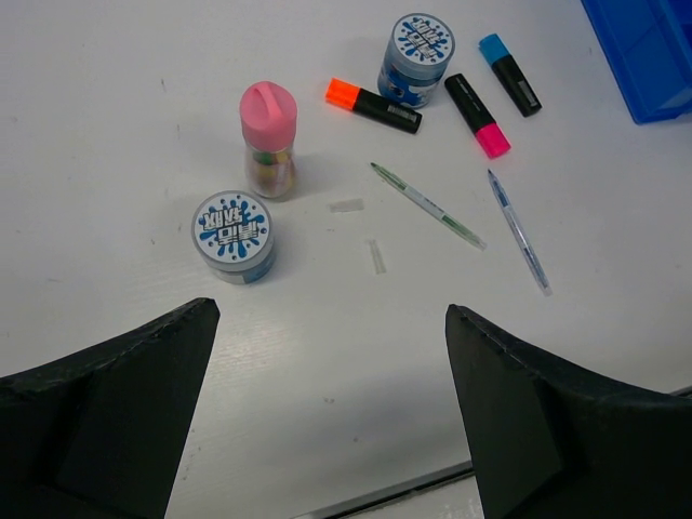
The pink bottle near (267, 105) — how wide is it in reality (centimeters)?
Best guess: 3.7 cm.
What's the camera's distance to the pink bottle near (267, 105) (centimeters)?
It's roughly 29.7 cm from the lens.
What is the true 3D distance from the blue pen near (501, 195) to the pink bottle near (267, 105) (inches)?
I'd say 10.7 in.
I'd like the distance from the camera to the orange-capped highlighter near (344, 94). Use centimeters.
Around 44.3 cm.
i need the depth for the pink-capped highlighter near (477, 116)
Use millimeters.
458 mm from the camera.
